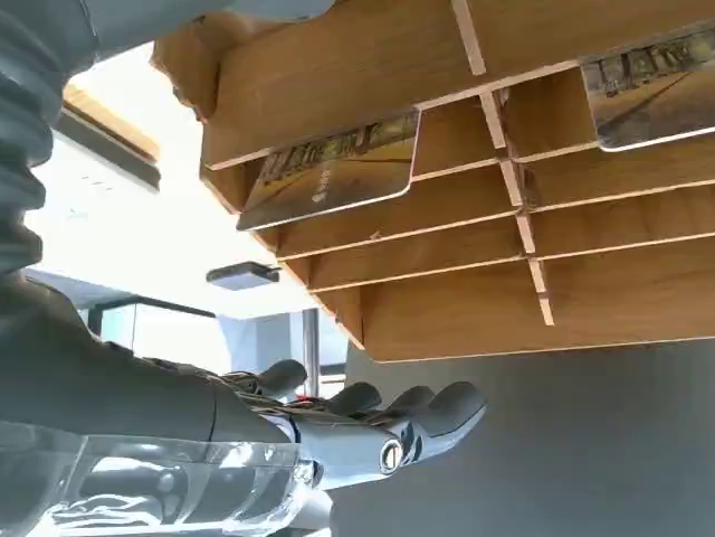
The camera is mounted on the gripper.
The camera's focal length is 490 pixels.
the spot at (x=210, y=91) observed depth:
188 millimeters
the spot at (x=544, y=181) observed depth:
169 millimeters
the spot at (x=260, y=76) observed depth:
178 millimeters
the spot at (x=627, y=244) observed depth:
172 millimeters
the spot at (x=528, y=236) observed depth:
178 millimeters
the spot at (x=177, y=291) observed depth:
641 millimeters
the spot at (x=177, y=291) → the spot at (x=627, y=244) length:
578 millimeters
